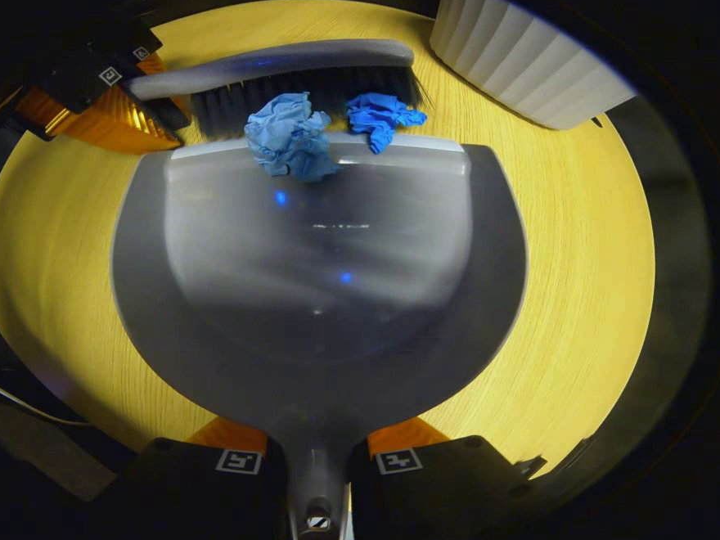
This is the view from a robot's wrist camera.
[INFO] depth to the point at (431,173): 14.1 centimetres
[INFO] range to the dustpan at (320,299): 13.1 centimetres
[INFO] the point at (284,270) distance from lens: 12.9 centimetres
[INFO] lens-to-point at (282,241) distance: 13.0 centimetres
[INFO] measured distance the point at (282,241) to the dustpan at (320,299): 3.9 centimetres
